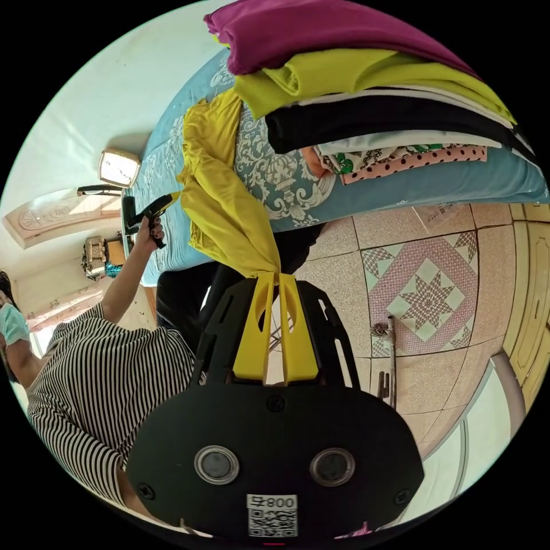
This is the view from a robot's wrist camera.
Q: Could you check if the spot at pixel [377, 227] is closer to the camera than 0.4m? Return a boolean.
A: False
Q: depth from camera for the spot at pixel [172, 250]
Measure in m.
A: About 0.694m.
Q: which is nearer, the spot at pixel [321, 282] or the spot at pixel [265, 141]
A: The spot at pixel [265, 141] is closer.
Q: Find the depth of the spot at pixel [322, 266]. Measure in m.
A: It's 1.007m away.
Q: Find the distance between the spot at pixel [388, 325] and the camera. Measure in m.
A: Its depth is about 0.855m.
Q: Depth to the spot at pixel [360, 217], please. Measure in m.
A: About 0.793m from the camera.
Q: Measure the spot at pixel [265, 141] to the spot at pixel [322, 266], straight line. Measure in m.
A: approx 0.802m
